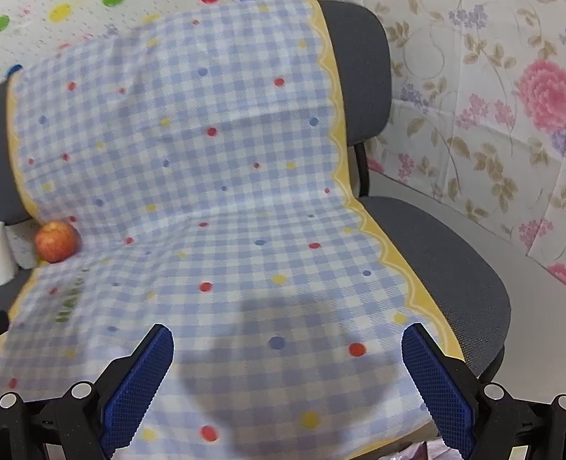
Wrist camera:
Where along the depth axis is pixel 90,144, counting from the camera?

The camera is 0.375 meters from pixel 90,144.

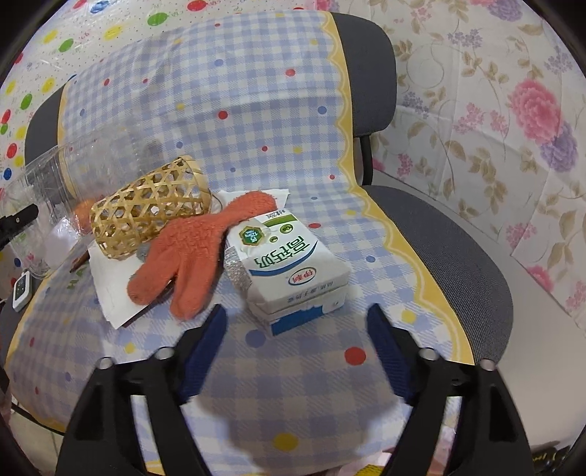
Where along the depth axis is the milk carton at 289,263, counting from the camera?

The camera is 0.171 meters from the milk carton at 289,263.

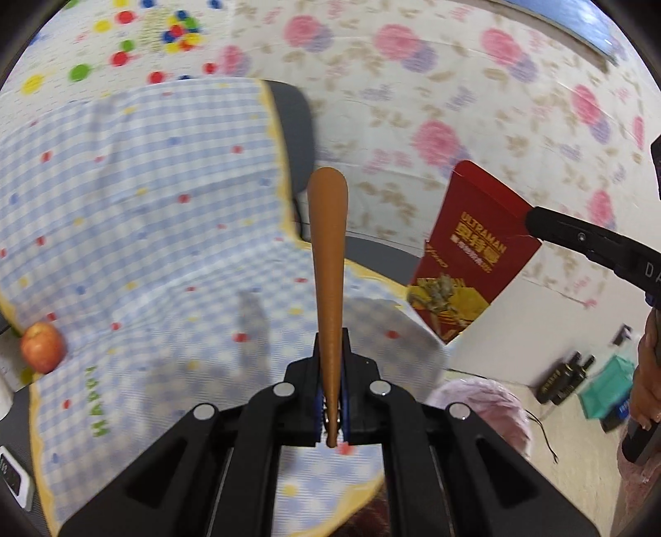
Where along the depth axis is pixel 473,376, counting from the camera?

The camera is 0.769 meters from pixel 473,376.

